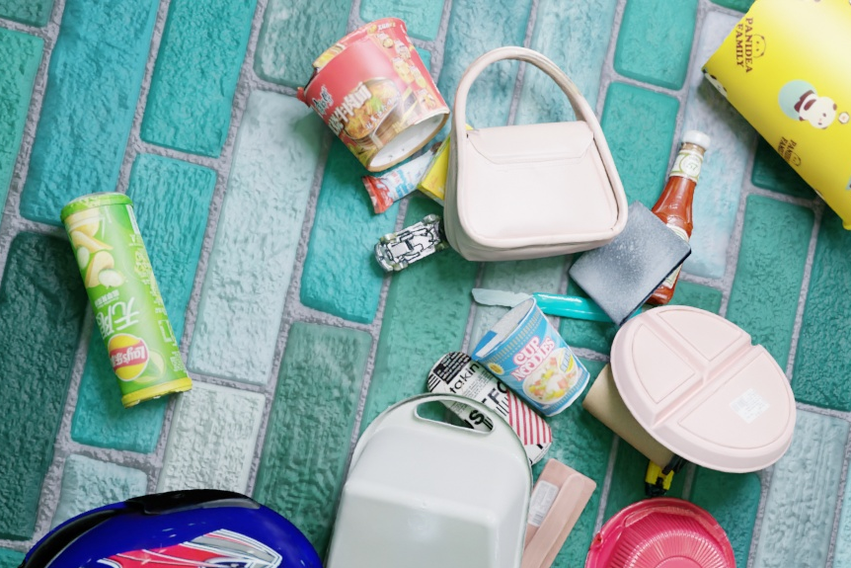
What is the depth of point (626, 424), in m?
0.990
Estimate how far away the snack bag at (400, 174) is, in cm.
102.5
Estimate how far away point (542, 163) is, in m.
0.941
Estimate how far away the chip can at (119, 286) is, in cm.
94.5
